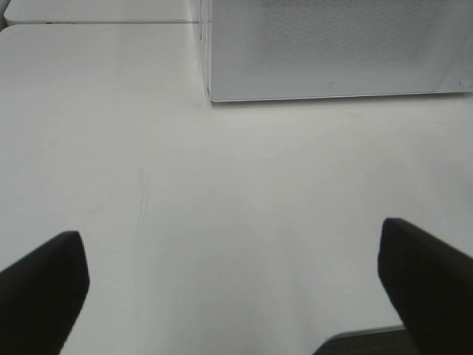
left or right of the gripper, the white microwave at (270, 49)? I'm going with right.
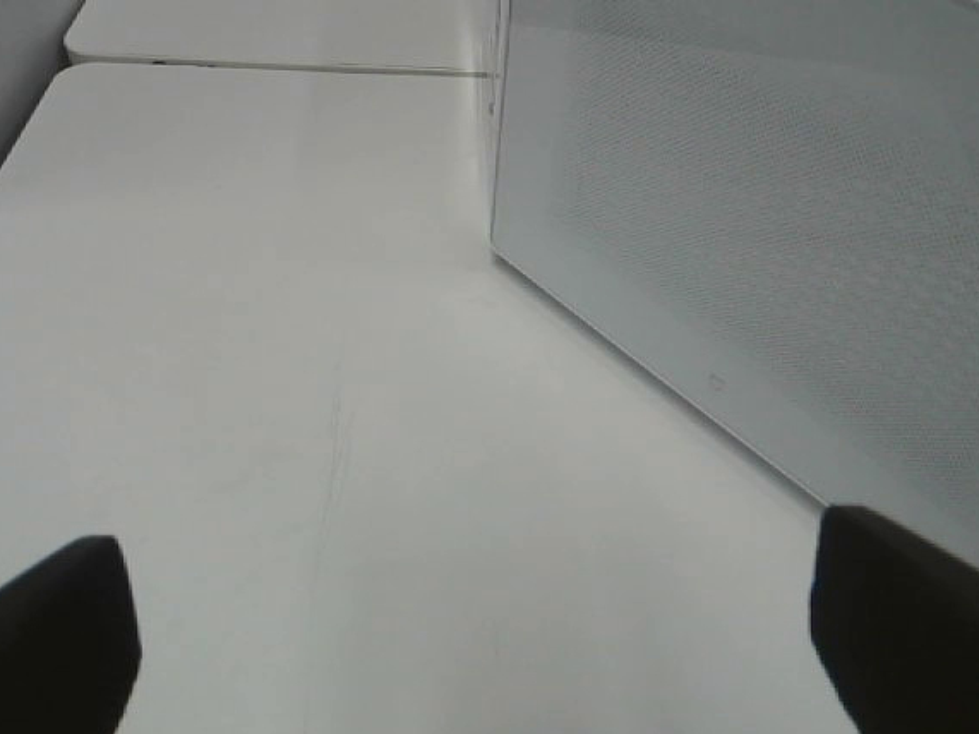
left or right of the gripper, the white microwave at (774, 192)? I'm going with right.
